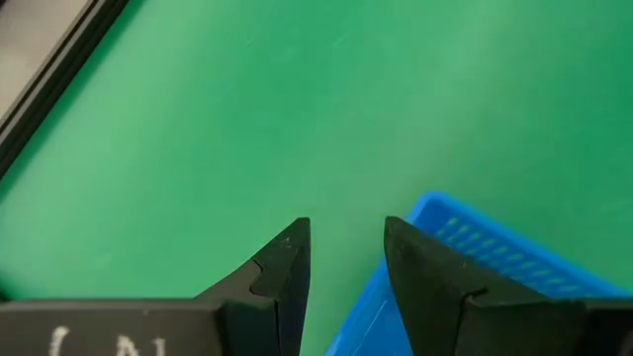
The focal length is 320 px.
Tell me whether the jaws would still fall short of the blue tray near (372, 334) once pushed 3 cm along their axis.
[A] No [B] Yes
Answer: B
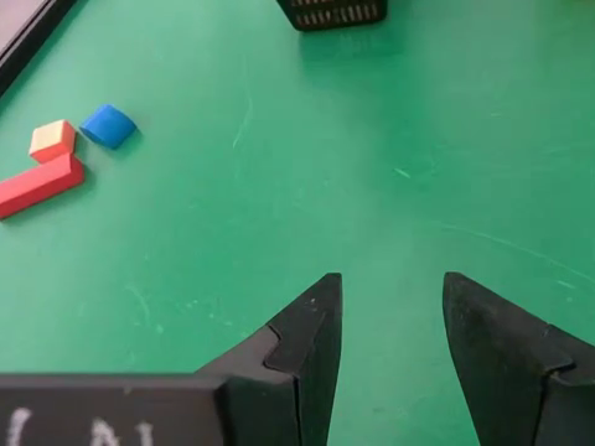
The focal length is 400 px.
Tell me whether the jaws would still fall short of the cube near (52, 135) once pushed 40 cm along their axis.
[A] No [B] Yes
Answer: A
